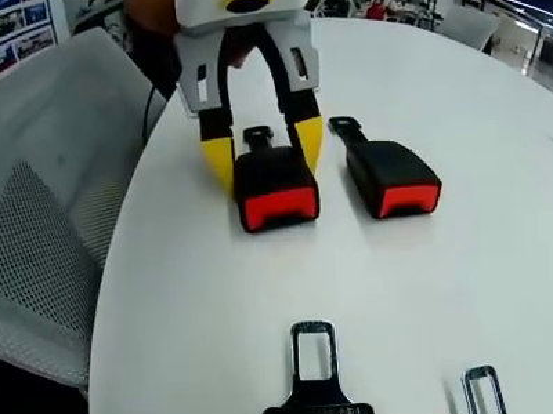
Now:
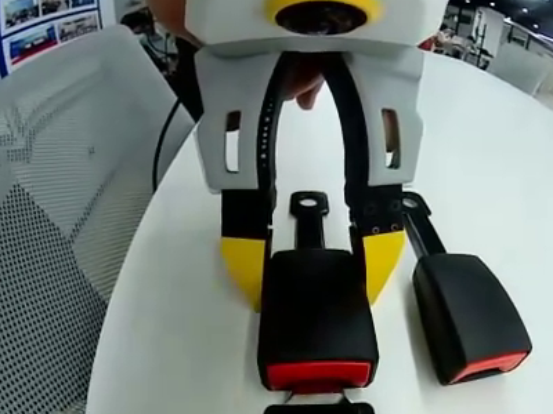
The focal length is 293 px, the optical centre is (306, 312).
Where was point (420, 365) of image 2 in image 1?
[358, 212]
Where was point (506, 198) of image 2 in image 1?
[433, 115]
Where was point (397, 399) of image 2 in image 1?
[342, 233]
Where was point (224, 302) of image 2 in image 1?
[207, 197]
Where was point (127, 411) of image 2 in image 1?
[136, 278]
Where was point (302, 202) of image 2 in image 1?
[252, 133]
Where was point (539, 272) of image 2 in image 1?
[464, 161]
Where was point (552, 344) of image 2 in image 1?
[480, 204]
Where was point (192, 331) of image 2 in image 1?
[184, 217]
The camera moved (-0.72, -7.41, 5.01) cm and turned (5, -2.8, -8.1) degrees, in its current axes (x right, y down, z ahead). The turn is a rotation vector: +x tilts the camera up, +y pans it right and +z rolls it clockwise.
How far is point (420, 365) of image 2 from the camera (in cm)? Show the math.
Match in image 1: (358, 212)
Lens distortion: too large to triangulate
Depth by eye ~ 14.6 cm
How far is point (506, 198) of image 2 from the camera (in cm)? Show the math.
Match in image 1: (433, 115)
Lens distortion: too large to triangulate
Depth by eye ~ 23.6 cm
